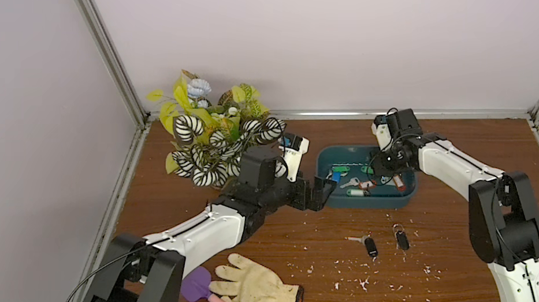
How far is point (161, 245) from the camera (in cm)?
51.4
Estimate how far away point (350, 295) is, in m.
0.899
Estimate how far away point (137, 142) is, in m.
1.251
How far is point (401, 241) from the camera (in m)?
0.976
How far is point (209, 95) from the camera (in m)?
0.994
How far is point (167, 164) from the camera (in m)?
0.880
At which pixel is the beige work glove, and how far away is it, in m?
(244, 286), 0.900 m
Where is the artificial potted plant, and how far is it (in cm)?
(217, 139), 87.6 cm
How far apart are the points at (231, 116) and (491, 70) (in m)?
0.714
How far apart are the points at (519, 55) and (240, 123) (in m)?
0.751
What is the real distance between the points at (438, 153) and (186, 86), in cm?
56.1
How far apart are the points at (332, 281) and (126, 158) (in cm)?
71.0
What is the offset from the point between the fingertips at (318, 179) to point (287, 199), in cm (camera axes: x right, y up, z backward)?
-5.9, -3.2, 10.3
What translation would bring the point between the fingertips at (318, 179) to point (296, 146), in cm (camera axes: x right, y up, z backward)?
-4.3, 7.2, 10.0
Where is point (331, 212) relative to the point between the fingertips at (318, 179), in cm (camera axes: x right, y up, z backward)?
3.5, -8.8, -11.1
